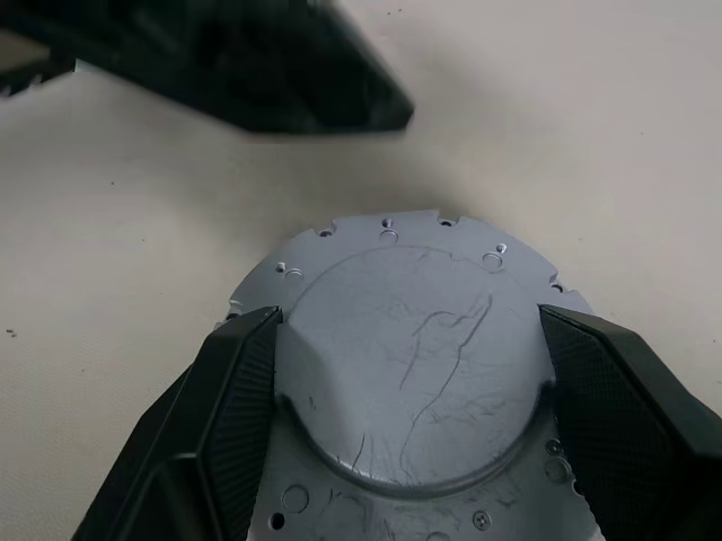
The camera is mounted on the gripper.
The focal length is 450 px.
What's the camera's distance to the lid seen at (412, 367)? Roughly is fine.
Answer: ~4 inches
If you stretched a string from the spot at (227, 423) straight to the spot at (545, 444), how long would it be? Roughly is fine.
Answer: ~2 inches
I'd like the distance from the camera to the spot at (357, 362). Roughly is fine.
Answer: ~4 inches
